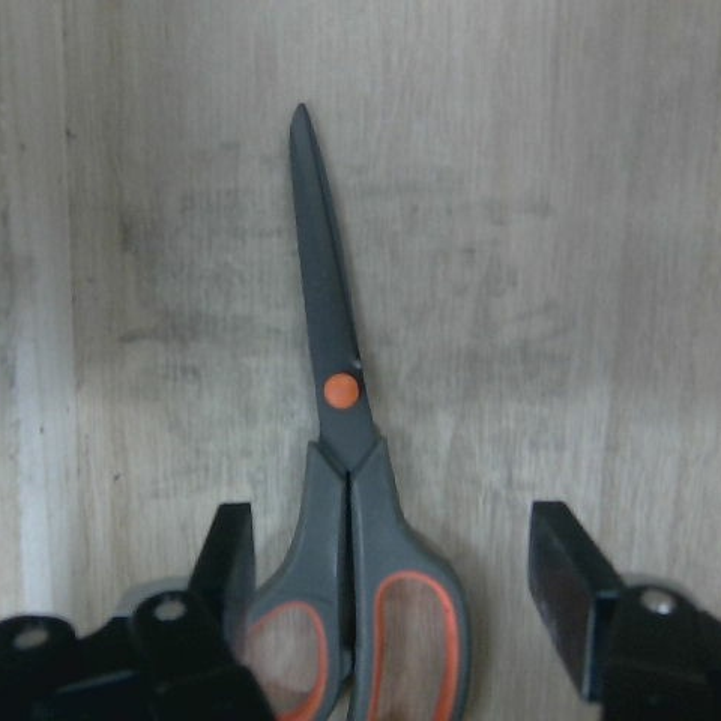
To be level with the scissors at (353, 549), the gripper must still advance 36 mm.
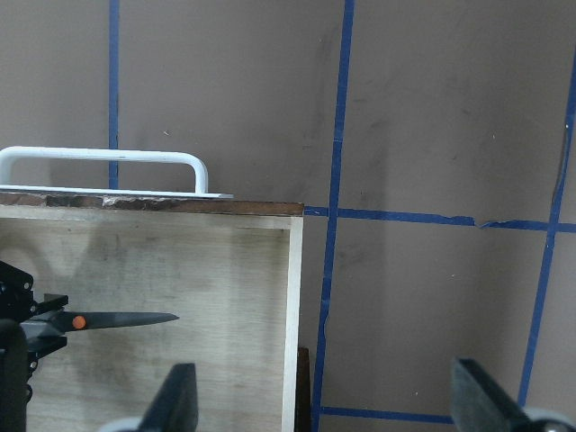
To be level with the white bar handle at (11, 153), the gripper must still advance 175 mm.
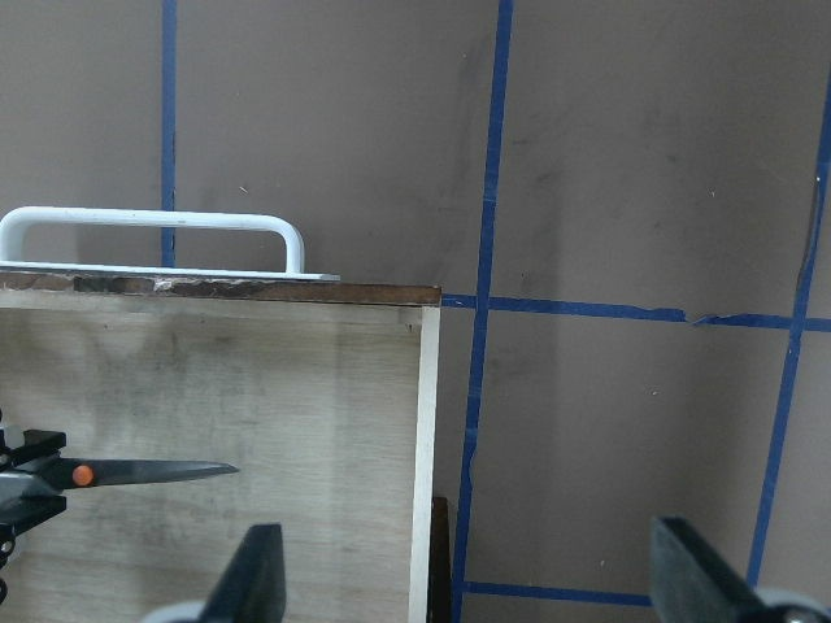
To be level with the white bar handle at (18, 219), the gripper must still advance 165 mm.
